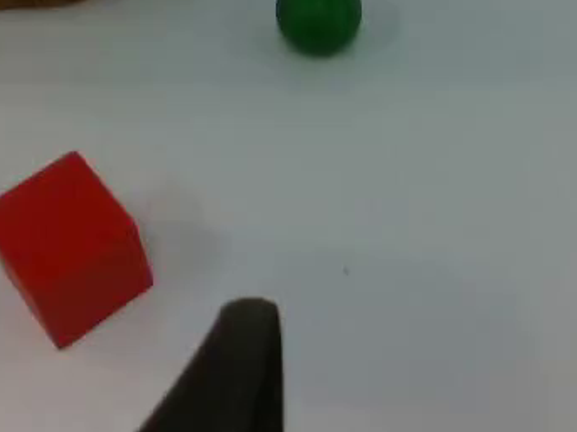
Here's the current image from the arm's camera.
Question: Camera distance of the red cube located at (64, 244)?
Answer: 40.4 centimeters.

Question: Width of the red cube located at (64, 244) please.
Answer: 5.0 centimeters.

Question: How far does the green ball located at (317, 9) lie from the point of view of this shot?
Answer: 50.3 centimeters.

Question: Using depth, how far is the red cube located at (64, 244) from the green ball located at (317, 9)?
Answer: 17.2 centimeters.

